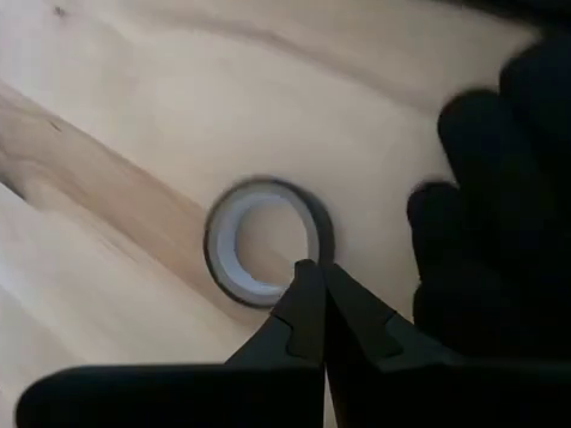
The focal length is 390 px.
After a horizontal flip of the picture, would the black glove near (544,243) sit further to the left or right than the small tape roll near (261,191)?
Left
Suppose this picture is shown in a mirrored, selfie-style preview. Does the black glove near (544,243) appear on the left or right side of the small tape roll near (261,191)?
Left
